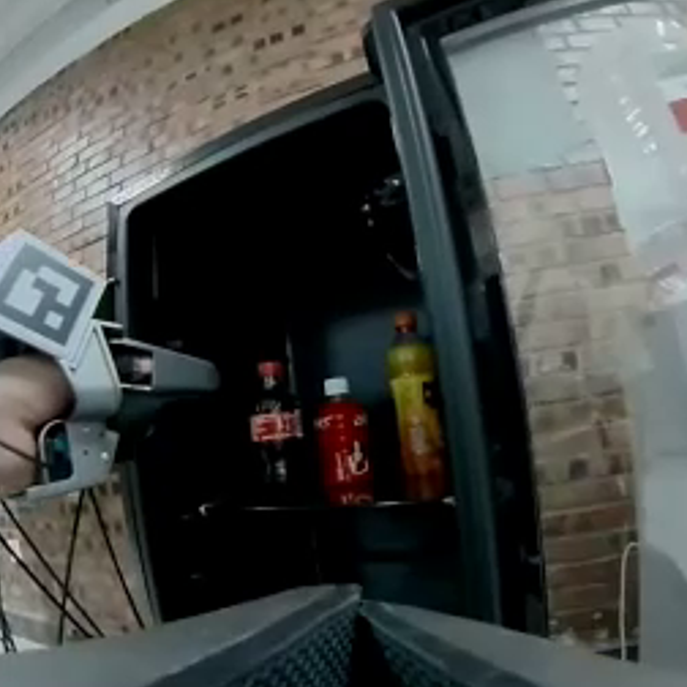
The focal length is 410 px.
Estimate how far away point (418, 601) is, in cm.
61.9
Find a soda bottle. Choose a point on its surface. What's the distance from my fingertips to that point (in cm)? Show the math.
Where the fingertips would meet: at (347, 578), depth ≈ 10.7 cm
Soda bottle: at (347, 472), depth ≈ 50.3 cm
Forward = object depth − fingertip depth = 50.3 − 10.7 = 39.6 cm
Right of the fingertips ≈ -2.4 cm
Down from the fingertips ≈ 5.6 cm
Straight-line distance = √(forward² + right² + down²) = √(39.6² + (-2.4)² + 5.6²) = 40.1 cm
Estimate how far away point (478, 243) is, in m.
0.230
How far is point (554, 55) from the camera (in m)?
0.218
